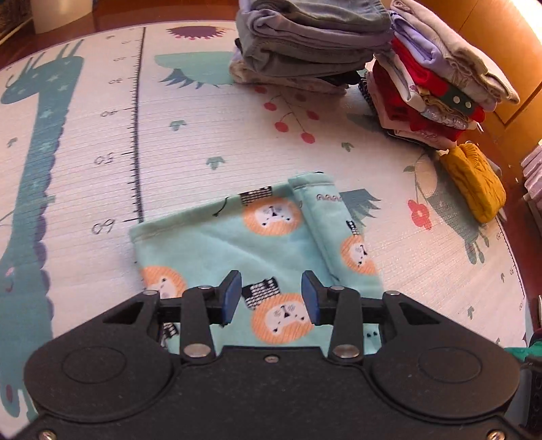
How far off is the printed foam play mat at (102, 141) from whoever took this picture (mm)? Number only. 285
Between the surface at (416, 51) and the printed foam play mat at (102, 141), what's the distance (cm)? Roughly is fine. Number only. 52
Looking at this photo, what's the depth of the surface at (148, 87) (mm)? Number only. 359
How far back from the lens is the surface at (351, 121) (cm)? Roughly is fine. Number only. 45
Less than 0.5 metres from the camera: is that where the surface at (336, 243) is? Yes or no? yes
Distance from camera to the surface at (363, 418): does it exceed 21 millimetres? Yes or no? yes
